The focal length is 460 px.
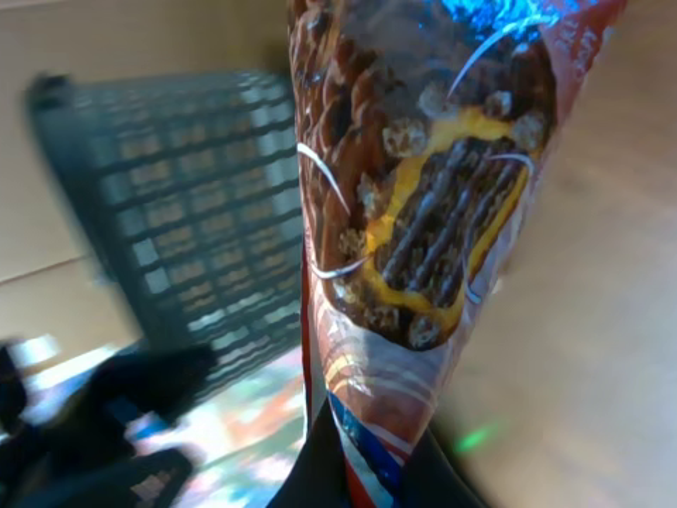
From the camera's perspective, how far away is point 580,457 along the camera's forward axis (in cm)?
31.4

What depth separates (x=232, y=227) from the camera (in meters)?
0.52

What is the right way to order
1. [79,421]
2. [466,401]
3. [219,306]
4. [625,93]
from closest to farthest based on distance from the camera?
[625,93], [79,421], [466,401], [219,306]

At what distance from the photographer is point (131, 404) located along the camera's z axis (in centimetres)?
31.6

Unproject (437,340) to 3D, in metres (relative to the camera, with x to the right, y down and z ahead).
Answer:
(0.017, 0.015, 0.078)

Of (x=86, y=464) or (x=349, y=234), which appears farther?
(x=86, y=464)

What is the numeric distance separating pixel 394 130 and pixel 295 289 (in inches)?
19.97

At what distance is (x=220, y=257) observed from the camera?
1.710 ft

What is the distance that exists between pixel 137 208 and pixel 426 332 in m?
0.45

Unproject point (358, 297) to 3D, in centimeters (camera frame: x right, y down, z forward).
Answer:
(0.4, 0.7, 7.7)

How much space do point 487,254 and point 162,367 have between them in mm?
286

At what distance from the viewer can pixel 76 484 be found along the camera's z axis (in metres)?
0.21

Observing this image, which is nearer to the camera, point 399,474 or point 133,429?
point 399,474

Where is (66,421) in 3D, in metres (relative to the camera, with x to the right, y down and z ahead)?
(-0.157, 0.097, 0.271)

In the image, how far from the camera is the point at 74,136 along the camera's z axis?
0.44m

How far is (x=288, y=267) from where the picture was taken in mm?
560

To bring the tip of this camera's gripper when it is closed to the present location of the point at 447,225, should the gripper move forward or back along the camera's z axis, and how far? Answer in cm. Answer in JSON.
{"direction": "back", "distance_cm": 1.8}

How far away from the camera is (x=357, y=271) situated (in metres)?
0.08

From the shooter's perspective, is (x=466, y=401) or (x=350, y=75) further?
(x=466, y=401)

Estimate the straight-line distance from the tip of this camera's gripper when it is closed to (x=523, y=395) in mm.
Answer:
304

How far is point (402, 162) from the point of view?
0.247 ft

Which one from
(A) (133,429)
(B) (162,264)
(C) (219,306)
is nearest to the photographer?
(A) (133,429)

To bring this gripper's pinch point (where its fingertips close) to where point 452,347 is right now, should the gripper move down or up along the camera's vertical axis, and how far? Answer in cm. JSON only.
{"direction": "up", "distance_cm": 1.8}

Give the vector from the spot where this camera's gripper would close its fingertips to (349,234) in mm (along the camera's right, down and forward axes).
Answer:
(-2, -38, -17)

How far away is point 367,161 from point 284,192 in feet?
1.50

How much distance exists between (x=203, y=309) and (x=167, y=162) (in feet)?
0.56

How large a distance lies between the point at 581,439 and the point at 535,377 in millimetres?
49
